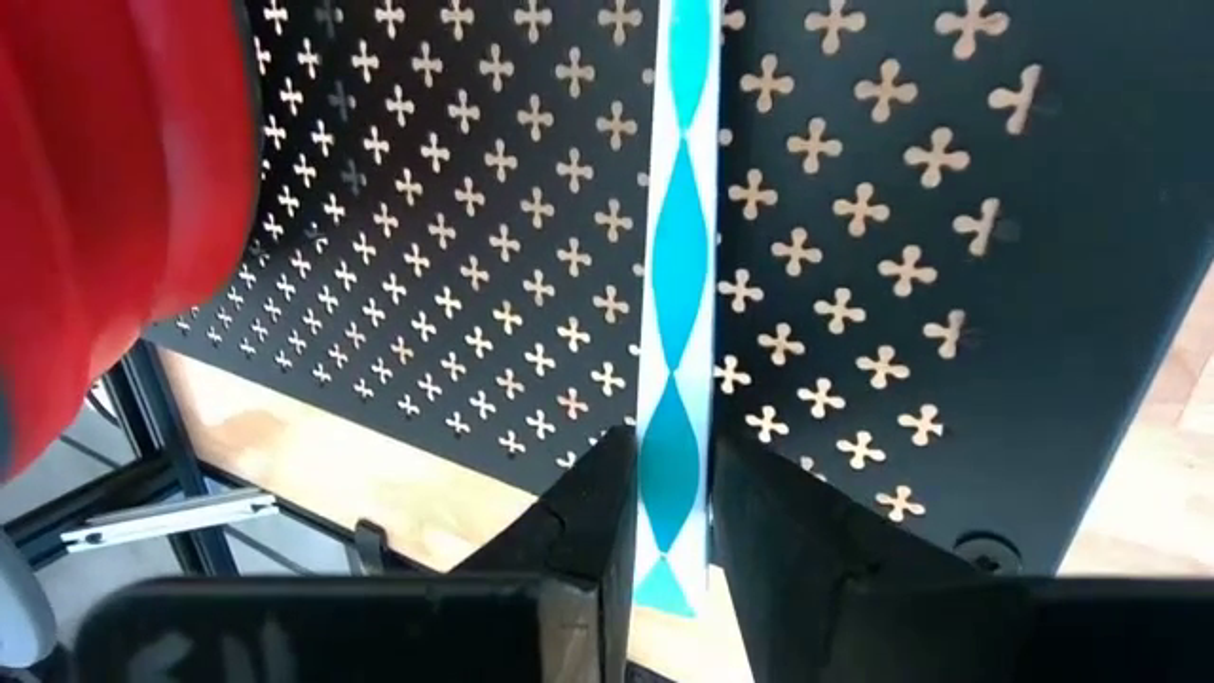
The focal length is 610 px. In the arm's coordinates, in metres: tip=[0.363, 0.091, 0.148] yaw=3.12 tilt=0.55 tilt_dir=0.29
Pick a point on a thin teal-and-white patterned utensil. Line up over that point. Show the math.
Thin teal-and-white patterned utensil: pixel (678, 226)
Spot straight below the gripper: (669, 449)
Offset right in the picture ≈ -0.002 m
Offset up in the picture ≈ 0.040 m
Picture right, in the arm's axes = (cos(yaw), sin(yaw)) = (cos(3.12), sin(3.12)) = (-1.000, 0.022)
Picture up, in the arm's axes = (-sin(yaw), cos(yaw)) = (-0.022, -1.000)
Move = offset right × picture right + offset up × picture up = -0.002 × (-1.000, 0.022) + 0.040 × (-0.022, -1.000) = (0.001, -0.040) m
Target = tip + move = (0.363, 0.091) + (0.001, -0.040) = (0.364, 0.051) m
Distance to move = √(0.001² + (-0.040)²) = 0.040 m
Lined up before the move (within 0.02 m)? 0.040 ≥ 0.02, so no
